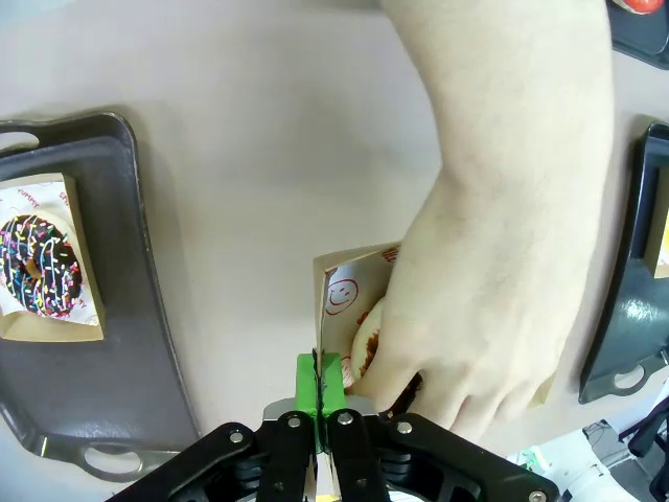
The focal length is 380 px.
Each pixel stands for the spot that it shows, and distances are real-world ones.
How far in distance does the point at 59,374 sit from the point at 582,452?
36.37 inches

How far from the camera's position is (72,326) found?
28.4 centimetres

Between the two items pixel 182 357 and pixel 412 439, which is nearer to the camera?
pixel 412 439

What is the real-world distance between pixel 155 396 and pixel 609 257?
536 millimetres

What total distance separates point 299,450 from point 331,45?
267mm

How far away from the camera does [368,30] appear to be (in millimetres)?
254

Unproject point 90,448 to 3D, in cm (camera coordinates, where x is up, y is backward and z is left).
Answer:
(-24.5, -36.7, 31.0)

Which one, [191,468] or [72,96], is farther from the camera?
[72,96]

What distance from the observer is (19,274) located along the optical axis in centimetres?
23.8

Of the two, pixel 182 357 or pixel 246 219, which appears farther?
pixel 182 357

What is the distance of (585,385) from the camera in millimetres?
411

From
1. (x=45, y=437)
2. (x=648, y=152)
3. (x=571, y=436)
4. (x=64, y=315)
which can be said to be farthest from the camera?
(x=571, y=436)

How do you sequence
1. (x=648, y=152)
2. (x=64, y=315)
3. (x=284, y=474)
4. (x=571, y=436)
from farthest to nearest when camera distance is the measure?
(x=571, y=436) → (x=648, y=152) → (x=64, y=315) → (x=284, y=474)

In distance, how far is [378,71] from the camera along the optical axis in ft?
0.876

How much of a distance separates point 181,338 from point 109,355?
83 millimetres

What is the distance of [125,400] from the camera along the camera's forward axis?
34.3cm

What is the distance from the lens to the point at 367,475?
7.8 cm

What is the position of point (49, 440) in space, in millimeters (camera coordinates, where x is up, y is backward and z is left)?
(-247, -358, 379)

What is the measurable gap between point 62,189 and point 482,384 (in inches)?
11.98

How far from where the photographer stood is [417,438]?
0.305 ft

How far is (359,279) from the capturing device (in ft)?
0.459

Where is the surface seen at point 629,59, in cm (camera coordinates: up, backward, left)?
(21.7, -28.1, -32.7)

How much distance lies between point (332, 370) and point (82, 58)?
0.299m
